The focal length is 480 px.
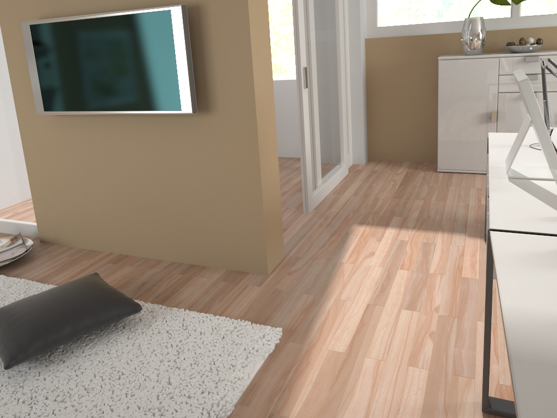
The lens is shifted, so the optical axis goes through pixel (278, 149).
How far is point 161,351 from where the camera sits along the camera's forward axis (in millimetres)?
2086

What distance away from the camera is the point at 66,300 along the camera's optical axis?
2.21 metres

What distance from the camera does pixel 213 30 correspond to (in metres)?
2.57

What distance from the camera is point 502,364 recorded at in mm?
1918

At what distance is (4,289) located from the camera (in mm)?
2746

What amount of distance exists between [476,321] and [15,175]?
3.25 metres

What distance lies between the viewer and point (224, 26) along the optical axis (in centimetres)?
254

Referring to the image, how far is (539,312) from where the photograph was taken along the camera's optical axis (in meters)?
1.06

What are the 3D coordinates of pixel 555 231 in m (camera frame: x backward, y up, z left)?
(-1.48, -0.25, -0.85)

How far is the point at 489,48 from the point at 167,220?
3410mm

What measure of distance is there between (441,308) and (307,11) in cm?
232

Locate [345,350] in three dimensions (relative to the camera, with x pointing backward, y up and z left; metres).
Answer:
(-2.07, -0.87, -0.29)

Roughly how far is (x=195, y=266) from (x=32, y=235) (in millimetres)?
1501

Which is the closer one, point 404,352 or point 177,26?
point 404,352

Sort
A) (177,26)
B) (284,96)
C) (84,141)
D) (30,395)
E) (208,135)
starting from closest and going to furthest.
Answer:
(30,395)
(177,26)
(208,135)
(84,141)
(284,96)

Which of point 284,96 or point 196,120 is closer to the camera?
point 196,120

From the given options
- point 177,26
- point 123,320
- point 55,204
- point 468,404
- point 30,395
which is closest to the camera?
point 468,404

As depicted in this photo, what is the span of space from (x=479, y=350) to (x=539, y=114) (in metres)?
1.01

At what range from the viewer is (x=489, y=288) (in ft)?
5.16

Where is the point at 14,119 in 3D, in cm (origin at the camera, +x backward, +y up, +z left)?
(-345, 22, 190)

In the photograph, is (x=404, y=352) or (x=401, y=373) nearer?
(x=401, y=373)

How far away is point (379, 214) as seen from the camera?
11.9 feet

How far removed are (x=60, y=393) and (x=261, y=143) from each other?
1.47 metres
